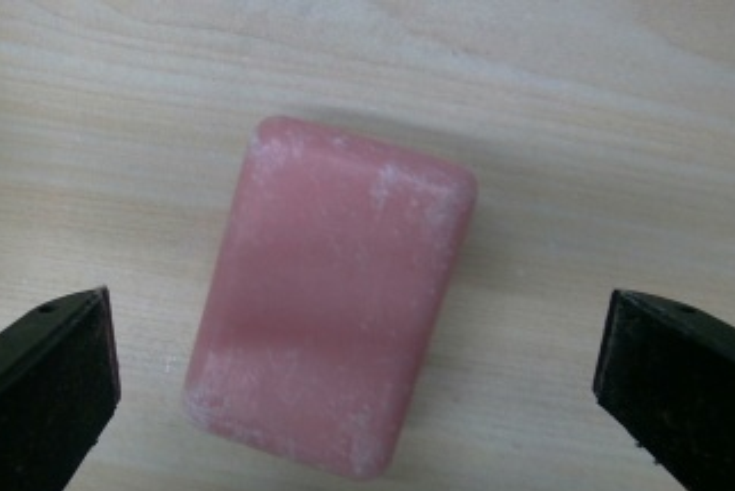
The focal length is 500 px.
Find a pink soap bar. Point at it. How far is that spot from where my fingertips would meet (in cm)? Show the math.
Where the fingertips would meet: pixel (351, 302), depth: about 11.2 cm
Pink soap bar: pixel (350, 208), depth: about 10.7 cm
Forward = object depth - fingertip depth = 10.7 - 11.2 = -0.5 cm
Right of the fingertips: about -0.1 cm
Down from the fingertips: about -2.0 cm
Total distance = sqrt(forward^2 + right^2 + down^2) = sqrt((-0.5)^2 + (-0.1)^2 + (-2.0)^2) = 2.1 cm
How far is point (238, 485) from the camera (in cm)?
14.9
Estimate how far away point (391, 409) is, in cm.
11.1
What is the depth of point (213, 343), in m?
0.114
